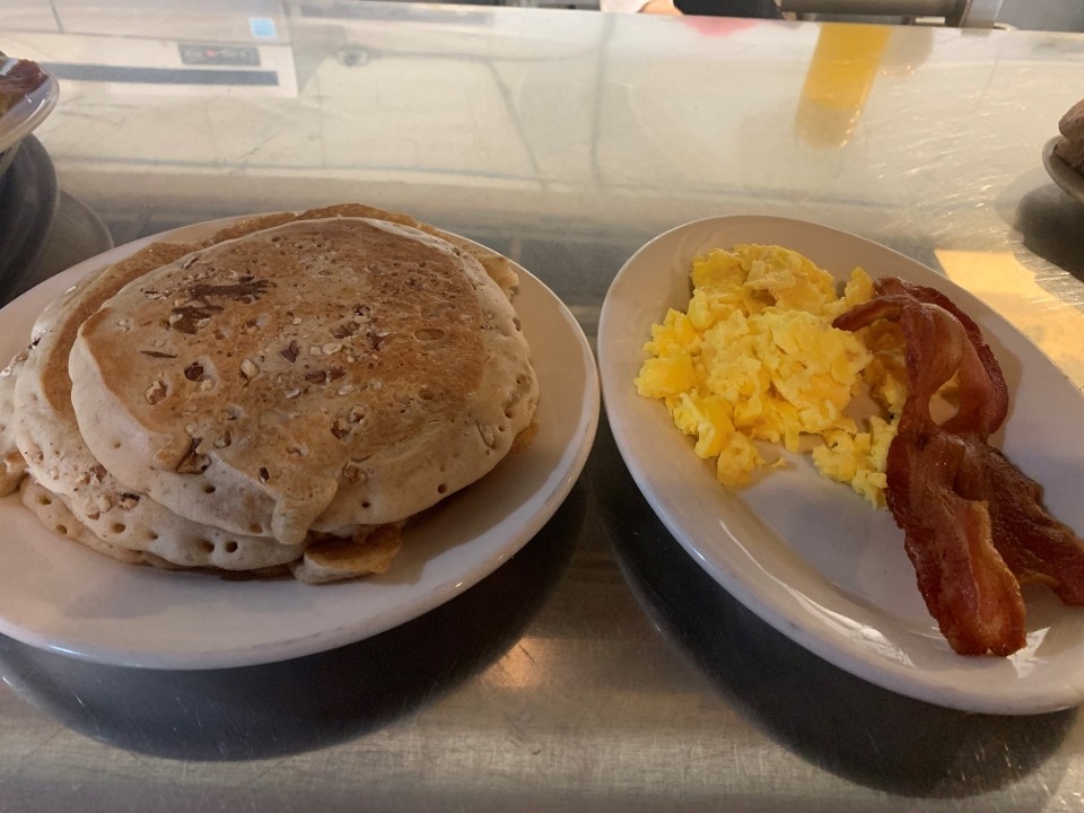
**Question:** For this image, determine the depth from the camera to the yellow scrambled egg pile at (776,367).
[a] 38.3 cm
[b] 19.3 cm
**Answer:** [a]

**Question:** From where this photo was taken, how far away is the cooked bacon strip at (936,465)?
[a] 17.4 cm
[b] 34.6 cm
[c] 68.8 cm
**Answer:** [b]

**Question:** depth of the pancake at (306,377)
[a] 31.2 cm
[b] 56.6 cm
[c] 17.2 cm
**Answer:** [a]

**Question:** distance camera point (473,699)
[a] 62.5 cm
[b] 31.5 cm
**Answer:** [b]

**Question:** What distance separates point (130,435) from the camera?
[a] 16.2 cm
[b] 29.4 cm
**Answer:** [b]

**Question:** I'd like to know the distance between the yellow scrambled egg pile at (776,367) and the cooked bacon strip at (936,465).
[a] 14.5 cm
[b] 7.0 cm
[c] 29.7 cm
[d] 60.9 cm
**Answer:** [b]

